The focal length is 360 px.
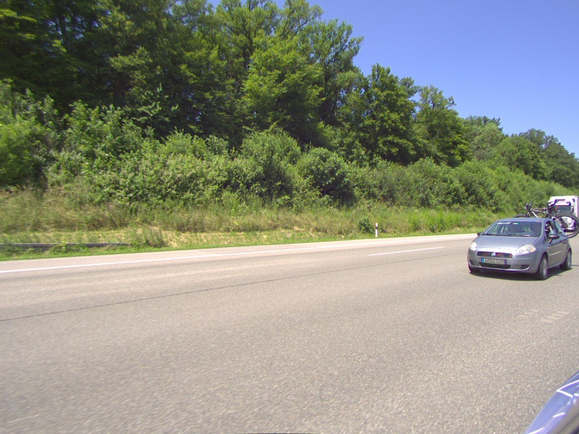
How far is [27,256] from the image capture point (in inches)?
524

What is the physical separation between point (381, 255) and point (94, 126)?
17495mm

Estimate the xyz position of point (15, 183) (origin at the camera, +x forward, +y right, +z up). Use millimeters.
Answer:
(17062, -13311, 1558)

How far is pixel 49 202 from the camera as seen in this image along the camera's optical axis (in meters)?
17.0

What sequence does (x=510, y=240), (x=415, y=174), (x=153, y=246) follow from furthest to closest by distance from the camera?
1. (x=415, y=174)
2. (x=153, y=246)
3. (x=510, y=240)

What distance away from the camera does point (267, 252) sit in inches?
587

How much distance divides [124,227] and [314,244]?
10.0 metres

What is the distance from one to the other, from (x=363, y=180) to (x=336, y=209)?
21.5ft

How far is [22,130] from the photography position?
1745 cm

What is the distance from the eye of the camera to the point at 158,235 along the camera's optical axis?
17617 mm

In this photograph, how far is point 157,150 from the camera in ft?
81.7

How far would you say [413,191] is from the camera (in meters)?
40.5

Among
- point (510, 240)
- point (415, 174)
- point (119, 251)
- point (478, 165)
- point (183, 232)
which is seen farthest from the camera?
point (478, 165)

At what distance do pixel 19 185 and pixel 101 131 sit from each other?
5830 mm

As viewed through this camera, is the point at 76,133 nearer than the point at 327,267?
No

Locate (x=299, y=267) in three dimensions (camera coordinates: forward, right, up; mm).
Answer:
(10558, 283, -1419)

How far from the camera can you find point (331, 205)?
30326mm

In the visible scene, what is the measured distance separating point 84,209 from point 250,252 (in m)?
9.25

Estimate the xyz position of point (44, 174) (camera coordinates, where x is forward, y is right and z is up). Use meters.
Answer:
(17.68, -12.29, 2.06)

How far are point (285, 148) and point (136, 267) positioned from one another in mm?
26398

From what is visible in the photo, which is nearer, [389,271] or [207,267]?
[389,271]

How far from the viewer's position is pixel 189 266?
10912 millimetres

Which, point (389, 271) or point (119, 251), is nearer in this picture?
point (389, 271)
